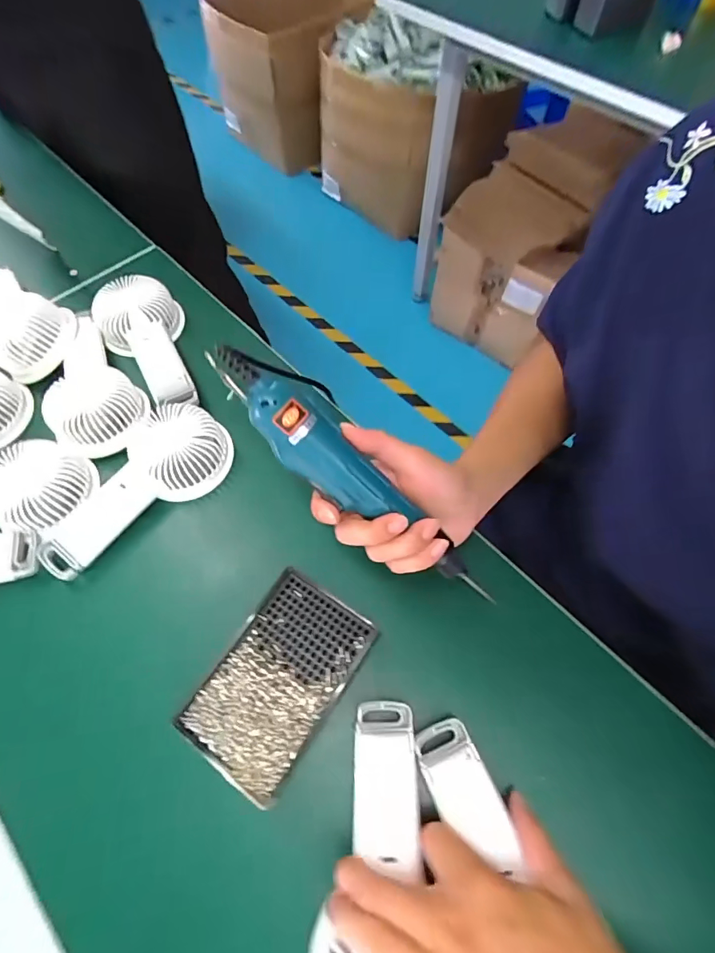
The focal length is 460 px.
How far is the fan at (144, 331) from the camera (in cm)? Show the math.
Edges: (121, 276), (183, 402)
Real size ≈ 14.7 cm
Size in the image = √((183 − 121)² + (402 − 276)²) = 140 px
Distance = focal length × real size ÷ size in the image = 460 × 14.7 ÷ 140 = 48.3 cm
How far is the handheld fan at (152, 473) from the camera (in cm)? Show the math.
Edges: (210, 415), (61, 580)
Real size ≈ 19.9 cm
Size in the image = √((210 − 61)² + (580 − 415)²) = 222 px
Distance = focal length × real size ÷ size in the image = 460 × 19.9 ÷ 222 = 41.2 cm
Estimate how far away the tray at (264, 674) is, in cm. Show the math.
Edges: (339, 600), (221, 775)
Real size ≈ 15.7 cm
Size in the image = √((339 − 221)² + (775 − 600)²) = 211 px
Distance = focal length × real size ÷ size in the image = 460 × 15.7 ÷ 211 = 34.2 cm
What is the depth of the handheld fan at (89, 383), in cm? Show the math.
Edges: (84, 318), (94, 459)
Real size ≈ 14.2 cm
Size in the image = √((94 − 84)² + (459 − 318)²) = 141 px
Distance = focal length × real size ÷ size in the image = 460 × 14.2 ÷ 141 = 46.3 cm
